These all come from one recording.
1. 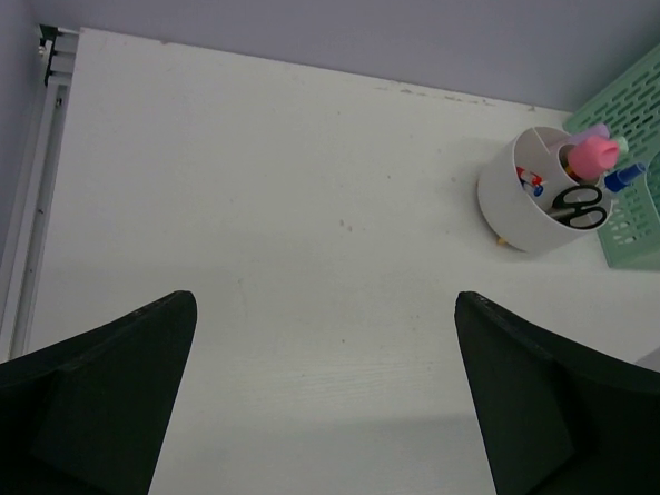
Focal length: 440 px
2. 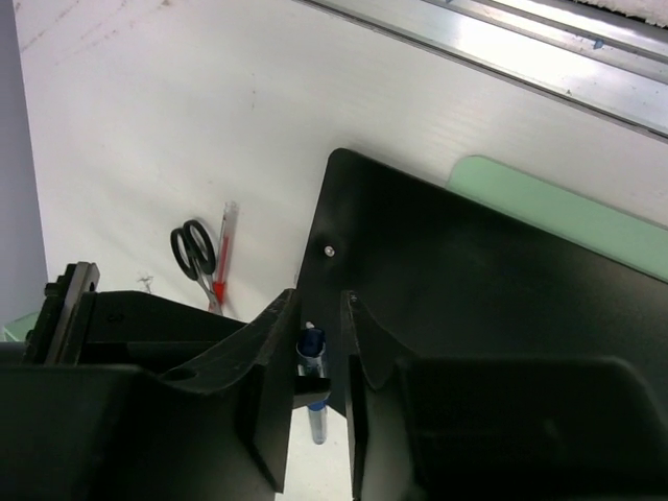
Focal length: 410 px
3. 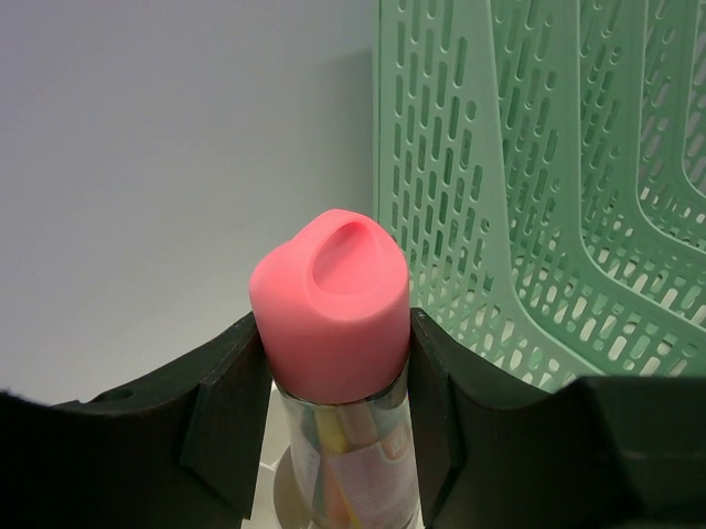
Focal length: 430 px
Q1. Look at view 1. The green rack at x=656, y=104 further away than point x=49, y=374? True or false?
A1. True.

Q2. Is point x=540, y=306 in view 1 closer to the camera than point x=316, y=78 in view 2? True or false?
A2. False.

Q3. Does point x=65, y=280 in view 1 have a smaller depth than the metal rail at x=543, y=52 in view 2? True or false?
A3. False.

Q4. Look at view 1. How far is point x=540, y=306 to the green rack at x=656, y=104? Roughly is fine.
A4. 12 inches.

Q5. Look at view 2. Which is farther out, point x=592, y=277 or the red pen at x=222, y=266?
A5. The red pen at x=222, y=266.

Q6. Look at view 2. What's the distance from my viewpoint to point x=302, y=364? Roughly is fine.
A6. 5 inches.

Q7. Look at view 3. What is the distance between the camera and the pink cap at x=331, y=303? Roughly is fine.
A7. 4 inches.

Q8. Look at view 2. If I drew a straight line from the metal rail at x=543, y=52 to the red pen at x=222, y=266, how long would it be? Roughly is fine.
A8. 11 inches.

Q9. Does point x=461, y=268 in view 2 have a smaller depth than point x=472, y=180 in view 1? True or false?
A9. True.

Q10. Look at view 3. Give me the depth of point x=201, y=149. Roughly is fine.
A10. 11 inches.

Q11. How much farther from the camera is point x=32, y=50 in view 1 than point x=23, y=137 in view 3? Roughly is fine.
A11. 11 inches.

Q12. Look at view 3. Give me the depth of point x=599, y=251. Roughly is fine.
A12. 15 inches.

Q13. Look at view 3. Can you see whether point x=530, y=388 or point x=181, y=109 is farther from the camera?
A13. Point x=181, y=109.

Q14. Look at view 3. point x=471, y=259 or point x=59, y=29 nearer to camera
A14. Point x=59, y=29.

